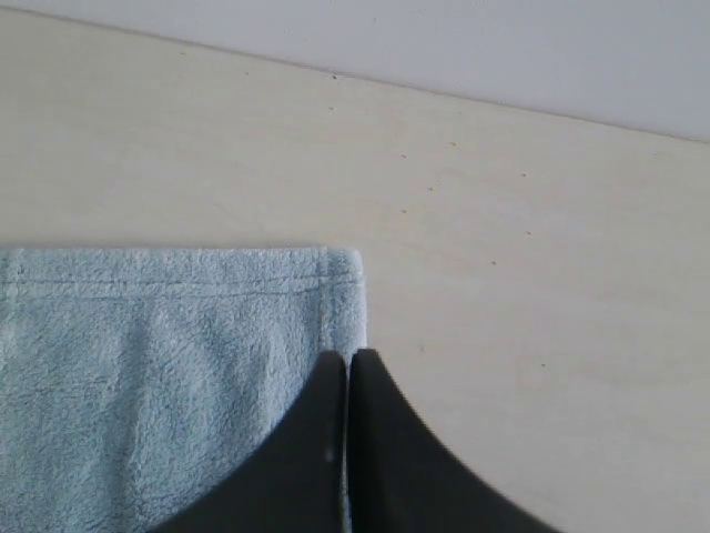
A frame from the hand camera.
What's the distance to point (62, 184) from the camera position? 26.4 centimetres
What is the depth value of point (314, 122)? 30.4 centimetres
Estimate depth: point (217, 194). 27.5 centimetres
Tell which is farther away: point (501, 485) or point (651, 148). point (651, 148)
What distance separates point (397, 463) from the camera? 7.4 centimetres
